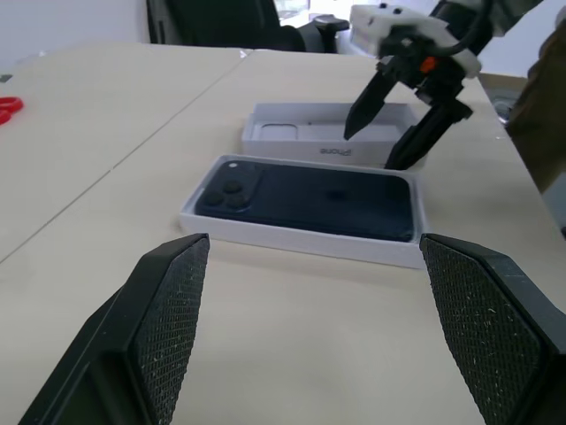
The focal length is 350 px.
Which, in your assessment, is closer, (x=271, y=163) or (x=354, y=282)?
(x=354, y=282)

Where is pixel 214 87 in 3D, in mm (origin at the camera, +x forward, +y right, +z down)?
(513, -100, -187)

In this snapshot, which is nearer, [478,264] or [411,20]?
[478,264]

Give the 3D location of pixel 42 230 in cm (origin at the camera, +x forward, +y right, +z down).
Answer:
(26.7, -18.6, 1.3)

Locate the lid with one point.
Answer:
(309,139)

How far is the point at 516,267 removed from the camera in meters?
0.072

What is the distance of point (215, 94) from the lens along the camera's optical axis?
0.488 meters

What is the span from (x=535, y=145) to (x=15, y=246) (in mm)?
1132

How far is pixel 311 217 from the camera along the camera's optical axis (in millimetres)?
243

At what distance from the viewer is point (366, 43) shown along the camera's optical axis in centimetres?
25.3

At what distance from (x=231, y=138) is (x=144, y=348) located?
336 millimetres

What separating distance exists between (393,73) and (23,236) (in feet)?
1.020

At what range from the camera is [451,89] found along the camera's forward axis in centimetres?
26.1

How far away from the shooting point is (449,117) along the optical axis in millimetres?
272

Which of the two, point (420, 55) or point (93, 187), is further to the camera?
point (93, 187)

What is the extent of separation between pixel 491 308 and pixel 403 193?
0.204 meters

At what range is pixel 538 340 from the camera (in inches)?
2.26

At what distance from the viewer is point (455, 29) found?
0.255m

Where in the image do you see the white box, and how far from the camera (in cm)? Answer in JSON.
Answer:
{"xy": [292, 237], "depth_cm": 23.7}
